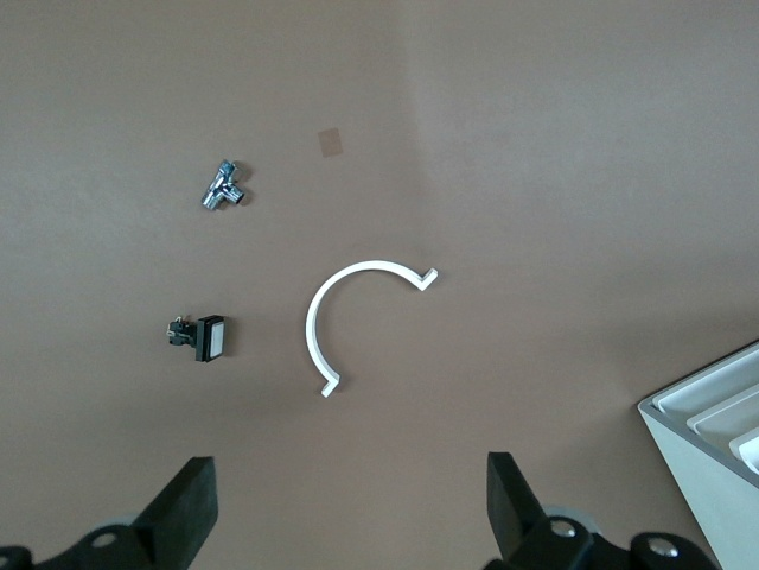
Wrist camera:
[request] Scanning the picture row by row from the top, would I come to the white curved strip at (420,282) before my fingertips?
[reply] Yes.
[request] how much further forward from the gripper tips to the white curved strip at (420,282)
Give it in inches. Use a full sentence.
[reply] Depth-wise, along the approach, the white curved strip at (420,282) lies in front of the fingers by 14.6 inches.
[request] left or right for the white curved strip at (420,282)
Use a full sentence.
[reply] The side of the gripper that the white curved strip at (420,282) is on is the right.
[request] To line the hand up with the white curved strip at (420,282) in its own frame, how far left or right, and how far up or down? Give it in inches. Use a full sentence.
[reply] The sideways and vertical offset from the gripper's axis to the white curved strip at (420,282) is 2.1 inches right and 1.5 inches up.
